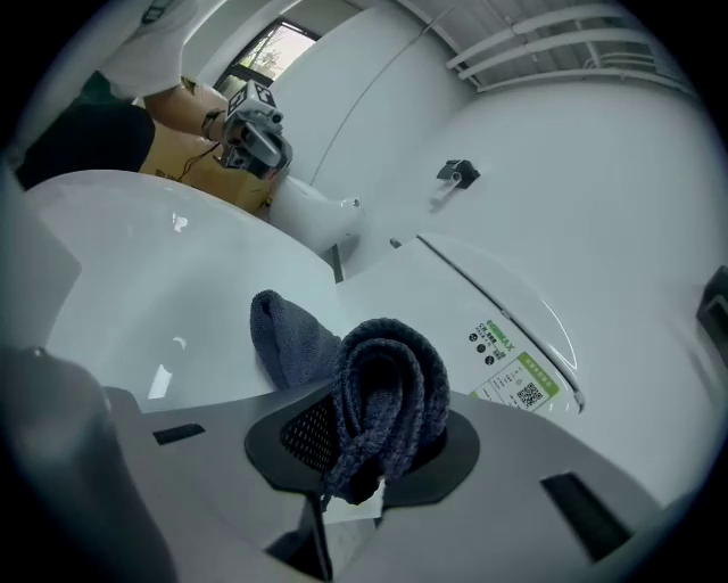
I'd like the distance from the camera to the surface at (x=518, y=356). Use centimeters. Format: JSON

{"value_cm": 13}

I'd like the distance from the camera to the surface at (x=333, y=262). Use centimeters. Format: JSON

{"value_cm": 163}

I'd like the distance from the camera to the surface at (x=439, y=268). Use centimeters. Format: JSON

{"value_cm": 26}

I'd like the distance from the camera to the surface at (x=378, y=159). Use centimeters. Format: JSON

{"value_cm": 146}

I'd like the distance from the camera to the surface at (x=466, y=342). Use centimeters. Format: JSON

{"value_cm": 17}

